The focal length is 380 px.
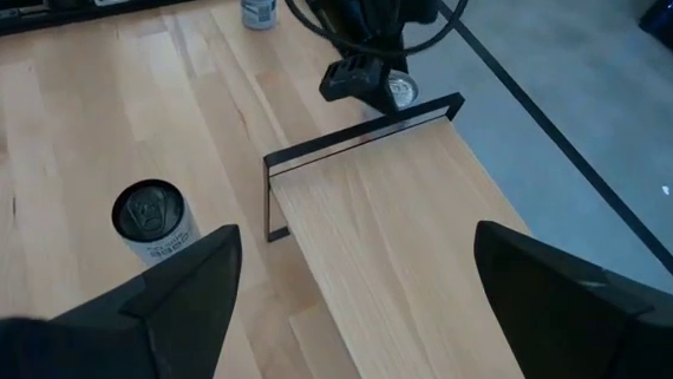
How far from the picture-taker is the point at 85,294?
39.5cm

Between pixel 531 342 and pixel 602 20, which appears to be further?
pixel 602 20

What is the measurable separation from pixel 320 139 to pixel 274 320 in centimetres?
21.5

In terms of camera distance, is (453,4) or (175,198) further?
(453,4)

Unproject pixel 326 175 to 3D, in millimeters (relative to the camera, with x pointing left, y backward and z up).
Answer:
(9, -342, 13)

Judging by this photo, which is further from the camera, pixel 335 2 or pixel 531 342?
pixel 335 2

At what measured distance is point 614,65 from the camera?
1994 mm

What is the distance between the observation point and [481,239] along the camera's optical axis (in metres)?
0.108

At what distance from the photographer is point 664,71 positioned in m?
2.037

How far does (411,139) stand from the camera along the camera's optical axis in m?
0.374

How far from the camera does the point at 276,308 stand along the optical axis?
424 mm

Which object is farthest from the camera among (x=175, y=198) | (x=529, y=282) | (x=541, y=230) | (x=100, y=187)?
(x=541, y=230)

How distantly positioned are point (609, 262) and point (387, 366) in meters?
1.562

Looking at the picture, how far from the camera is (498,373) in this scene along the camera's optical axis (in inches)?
11.41

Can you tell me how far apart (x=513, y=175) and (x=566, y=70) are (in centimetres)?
75.3

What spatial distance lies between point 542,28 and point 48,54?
222.9cm

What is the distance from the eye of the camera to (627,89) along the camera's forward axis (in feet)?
6.330

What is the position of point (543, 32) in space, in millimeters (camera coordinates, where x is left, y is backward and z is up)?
(-1087, -2031, 825)

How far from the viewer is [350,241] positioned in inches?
12.47

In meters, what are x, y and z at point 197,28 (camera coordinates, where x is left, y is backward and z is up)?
(0.220, -0.591, 0.254)

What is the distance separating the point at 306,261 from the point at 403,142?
0.150 m

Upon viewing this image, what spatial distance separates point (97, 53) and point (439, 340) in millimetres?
582

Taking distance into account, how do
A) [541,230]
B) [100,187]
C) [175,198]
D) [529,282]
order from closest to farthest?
[529,282] < [175,198] < [100,187] < [541,230]
